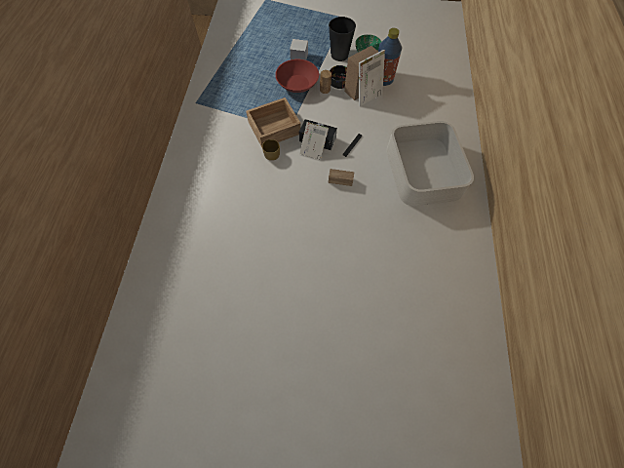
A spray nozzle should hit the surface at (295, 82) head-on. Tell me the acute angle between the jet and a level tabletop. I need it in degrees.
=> 90
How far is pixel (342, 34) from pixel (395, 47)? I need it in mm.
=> 175
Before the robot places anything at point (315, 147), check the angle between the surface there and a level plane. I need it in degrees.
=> 46
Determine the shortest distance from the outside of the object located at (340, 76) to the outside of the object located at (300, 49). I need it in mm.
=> 100
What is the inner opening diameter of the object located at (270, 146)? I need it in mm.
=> 46
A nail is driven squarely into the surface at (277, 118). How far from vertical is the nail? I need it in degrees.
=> 1
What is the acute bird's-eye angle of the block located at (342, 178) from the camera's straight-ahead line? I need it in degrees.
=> 82
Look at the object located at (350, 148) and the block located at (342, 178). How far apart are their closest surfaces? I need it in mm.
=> 70
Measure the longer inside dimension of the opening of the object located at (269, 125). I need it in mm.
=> 112
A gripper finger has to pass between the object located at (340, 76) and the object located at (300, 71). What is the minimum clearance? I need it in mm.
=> 34
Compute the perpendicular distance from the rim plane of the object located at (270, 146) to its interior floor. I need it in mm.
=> 34
